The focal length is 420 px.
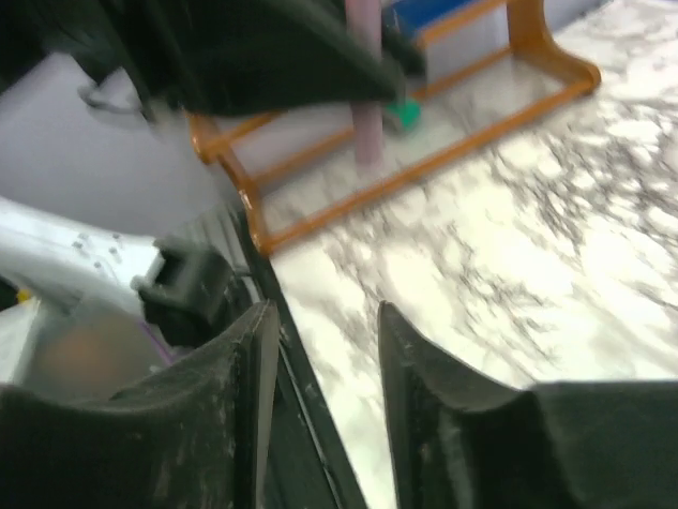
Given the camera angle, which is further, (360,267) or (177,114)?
(360,267)

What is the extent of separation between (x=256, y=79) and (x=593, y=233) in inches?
15.23

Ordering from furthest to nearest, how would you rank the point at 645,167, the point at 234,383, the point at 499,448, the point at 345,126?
the point at 345,126 → the point at 645,167 → the point at 234,383 → the point at 499,448

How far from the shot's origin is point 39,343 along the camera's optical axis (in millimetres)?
647

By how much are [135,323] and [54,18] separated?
486mm

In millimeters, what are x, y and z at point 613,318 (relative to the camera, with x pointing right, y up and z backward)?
(235, -55, -353)

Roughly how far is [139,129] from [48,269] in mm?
302

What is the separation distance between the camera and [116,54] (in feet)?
0.495

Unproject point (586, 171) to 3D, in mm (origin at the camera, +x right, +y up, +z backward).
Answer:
(278, 93, -466)

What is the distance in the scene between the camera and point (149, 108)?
162 millimetres

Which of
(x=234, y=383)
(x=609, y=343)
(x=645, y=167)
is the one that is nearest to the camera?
(x=234, y=383)

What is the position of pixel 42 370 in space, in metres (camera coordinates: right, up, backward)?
(-0.426, -0.166, -0.598)

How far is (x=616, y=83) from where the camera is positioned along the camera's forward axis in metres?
0.542

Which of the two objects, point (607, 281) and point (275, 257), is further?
point (275, 257)

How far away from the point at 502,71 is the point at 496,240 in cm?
34.5

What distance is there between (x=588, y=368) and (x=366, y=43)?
1.058 ft

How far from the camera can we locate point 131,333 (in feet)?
1.915

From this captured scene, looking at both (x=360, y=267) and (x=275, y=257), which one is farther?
(x=275, y=257)

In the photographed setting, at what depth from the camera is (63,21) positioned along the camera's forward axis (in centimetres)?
18.1

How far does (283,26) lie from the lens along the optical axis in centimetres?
13.5

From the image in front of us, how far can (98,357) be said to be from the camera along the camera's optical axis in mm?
574

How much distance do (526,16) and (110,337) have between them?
2.450ft

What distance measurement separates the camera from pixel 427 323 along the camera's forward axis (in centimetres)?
42.1
